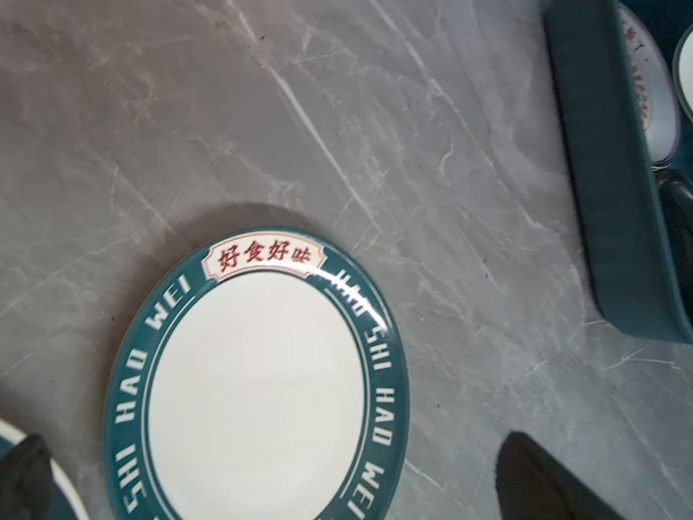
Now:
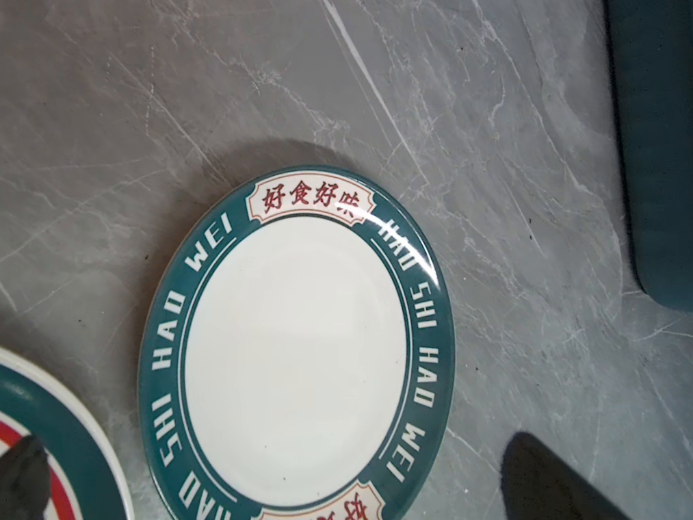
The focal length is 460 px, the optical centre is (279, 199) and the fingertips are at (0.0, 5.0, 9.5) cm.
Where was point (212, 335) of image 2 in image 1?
[174, 387]
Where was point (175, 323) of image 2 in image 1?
[138, 379]
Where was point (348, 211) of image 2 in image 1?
[301, 264]
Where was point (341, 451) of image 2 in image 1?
[302, 492]
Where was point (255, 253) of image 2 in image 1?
[213, 309]
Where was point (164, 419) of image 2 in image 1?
[128, 469]
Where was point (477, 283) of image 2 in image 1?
[434, 323]
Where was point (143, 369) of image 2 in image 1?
[107, 423]
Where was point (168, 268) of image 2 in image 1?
[130, 328]
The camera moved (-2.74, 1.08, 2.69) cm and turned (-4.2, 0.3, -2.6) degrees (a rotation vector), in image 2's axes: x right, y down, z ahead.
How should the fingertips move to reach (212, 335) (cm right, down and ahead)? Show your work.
Match in image 1: (174, 387)
Lens distortion: small
With the camera's turn undone = (174, 387) rotated by (4.2, -0.3, 2.6) degrees = (167, 344)
Parallax in x = 167 - 212 = -45 px
Pixels from centre = 167 - 279 = -112 px
Depth = (focal length * move right - pixels from centre * move ahead) / parallax = (460 * (-2.74) - (-112) * 2.69) / (-45) = (-1260.4 - (-301.28)) / (-45) = -959.12 / (-45) = 21.3 cm
Right of the camera ~ -3.1 cm
Down from the camera ~ 5.9 cm
Offset = (right, down, depth) - fingertips = (-3.1, 5.9, 21.3) - (0.0, 5.0, 9.5) = (-3.1, 0.9, 11.8) cm
Between the fingers? no
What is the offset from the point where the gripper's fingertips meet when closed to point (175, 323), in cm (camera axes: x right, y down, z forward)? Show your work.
Match in image 1: (138, 379)
Lens distortion: small
With the camera's turn undone = (138, 379) rotated by (4.2, -0.3, 2.6) degrees = (132, 335)
Parallax in x = 132 - 175 = -43 px
Pixels from centre = 132 - 279 = -147 px
Depth = (focal length * move right - pixels from centre * move ahead) / parallax = (460 * (-2.74) - (-147) * 2.69) / (-43) = (-1260.4 - (-395.43)) / (-43) = -864.97 / (-43) = 20.1 cm
Right of the camera ~ -4.5 cm
Down from the camera ~ 5.1 cm
Offset = (right, down, depth) - fingertips = (-4.5, 5.1, 20.1) - (0.0, 5.0, 9.5) = (-4.5, 0.1, 10.6) cm
Between the fingers? no
